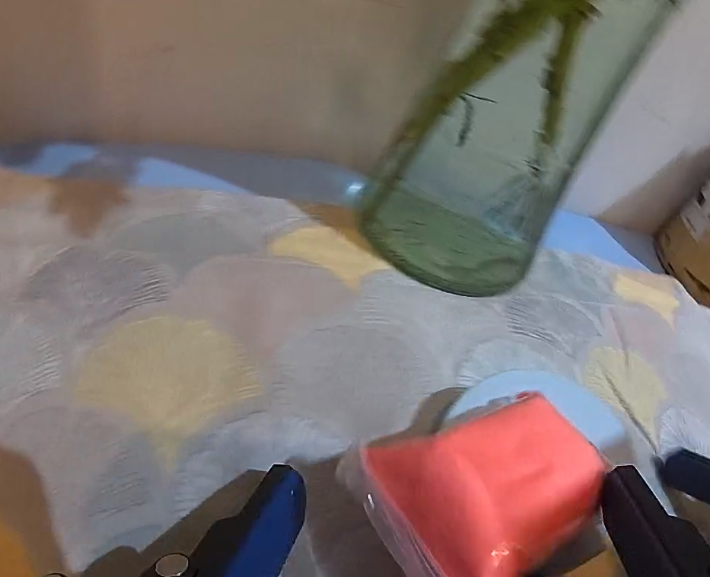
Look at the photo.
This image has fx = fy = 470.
Input: What's the camera's distance to the spot at (638, 262) (millimeters)?
Output: I'd say 307 mm.
Input: i need the depth for the pink pack at pixel (485, 506)
[millimeters]
Output: Around 104 mm.
Input: how much deeper in the frame is the spot at (642, 103) than the spot at (507, 88)
[millimeters]
Output: By about 70 mm.
Input: How far off is the spot at (456, 560) from whoever took this picture (millimeters)?
Output: 98 mm or so.
Input: Out of the spot at (454, 556) and the spot at (306, 316), which is closer in?
Output: It's the spot at (454, 556).
Input: Estimate how far from the lens the spot at (526, 378) is. [millimeters]
Output: Roughly 189 mm from the viewpoint.
Input: What is the direct line distance between the pink pack at pixel (485, 506) and the spot at (642, 103) (millimeters)?
Output: Estimated: 283 mm.
Input: What's the length of the vector from the spot at (638, 262) to the spot at (454, 556) (millimeters)?
Output: Straight line: 295 mm.
